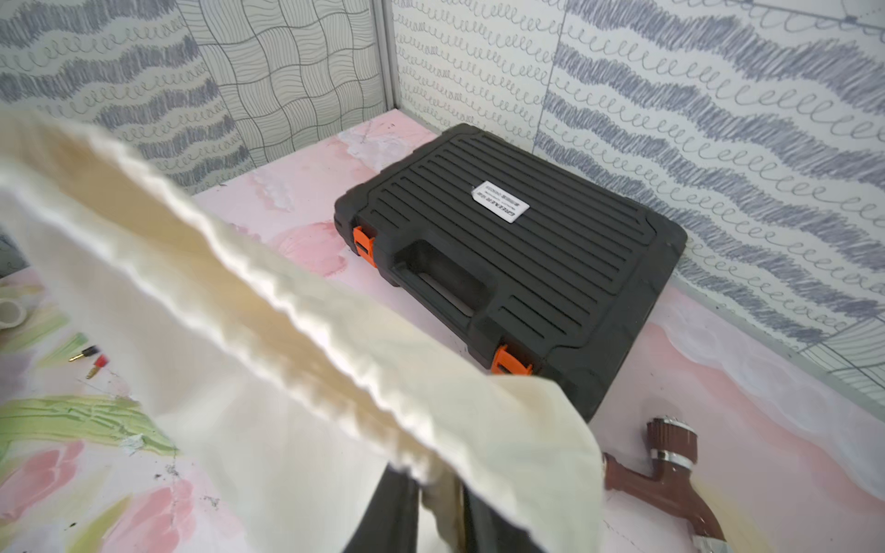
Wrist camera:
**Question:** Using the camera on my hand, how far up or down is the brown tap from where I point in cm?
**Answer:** down 18.8 centimetres

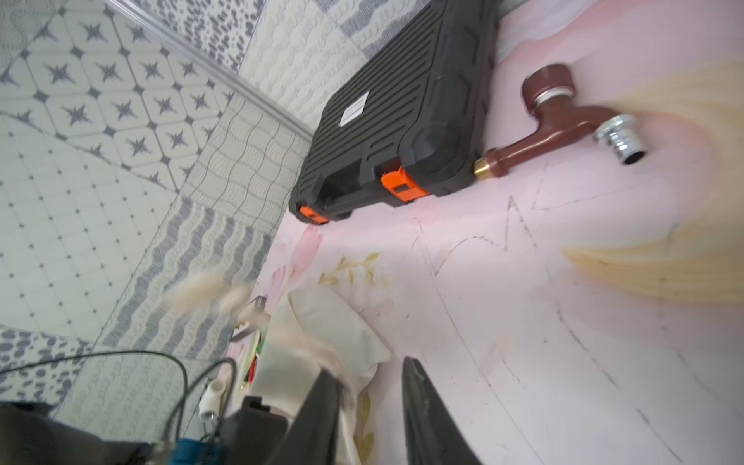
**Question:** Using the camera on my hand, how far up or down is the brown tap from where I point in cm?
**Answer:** up 6.5 centimetres

